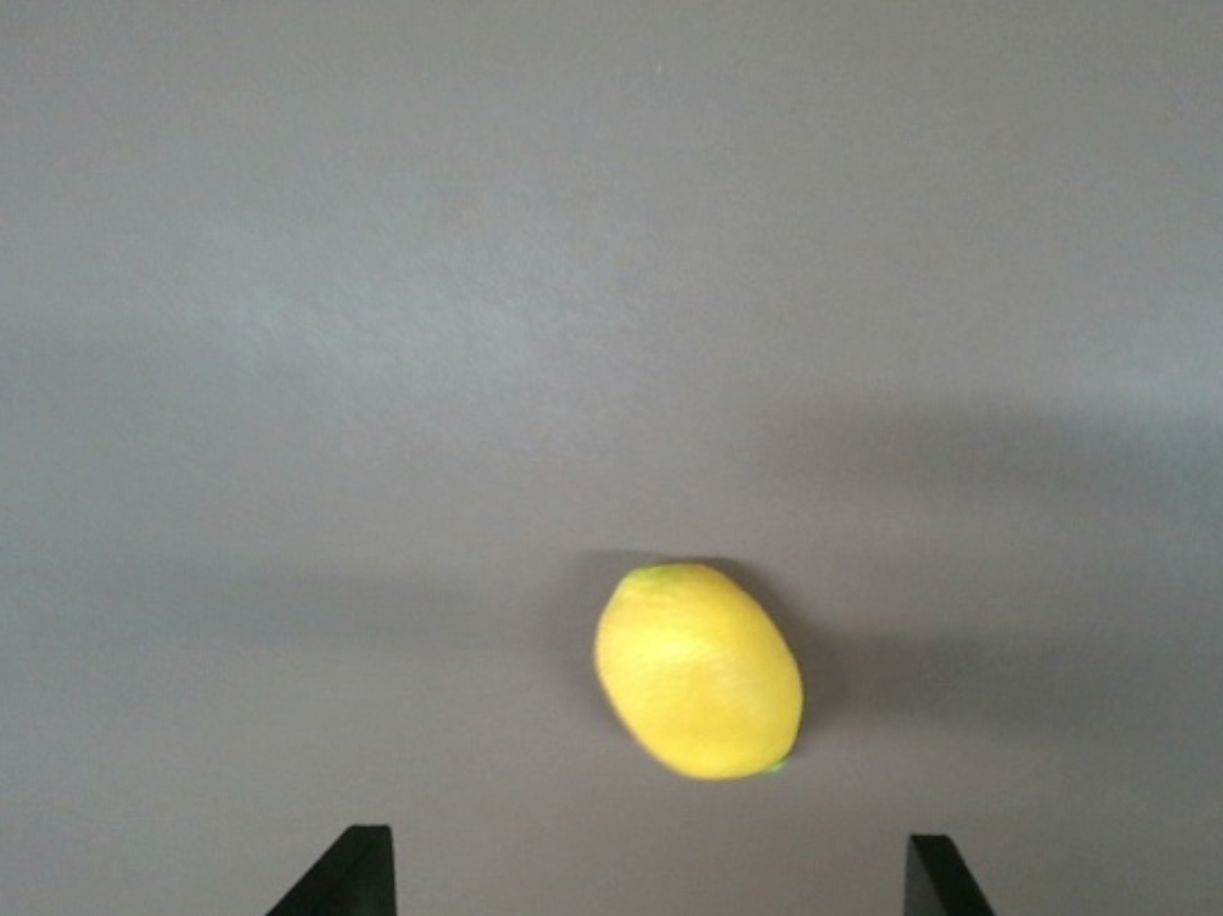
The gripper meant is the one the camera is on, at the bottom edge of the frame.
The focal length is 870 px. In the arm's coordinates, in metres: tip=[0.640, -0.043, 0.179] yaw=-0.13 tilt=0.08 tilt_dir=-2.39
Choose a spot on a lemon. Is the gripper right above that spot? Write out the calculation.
Lemon: at (699, 670)
Going straight down, the gripper lands at: (695, 673)
Offset right in the picture ≈ 0.002 m
Offset up in the picture ≈ 0.001 m
Picture right, in the arm's axes = (cos(yaw), sin(yaw)) = (cos(-0.13), sin(-0.13)) = (0.992, -0.130)
Picture up, in the arm's axes = (-sin(yaw), cos(yaw)) = (0.130, 0.992)
Move = offset right × picture right + offset up × picture up = 0.002 × (0.992, -0.130) + 0.001 × (0.130, 0.992) = (0.002, 0.001) m
Goal = tip + move = (0.640, -0.043) + (0.002, 0.001) = (0.642, -0.042) m
Length of the move = √(0.002² + 0.001²) = 0.002 m
Lined up (within 0.02 m)? 0.002 < 0.02, so yes
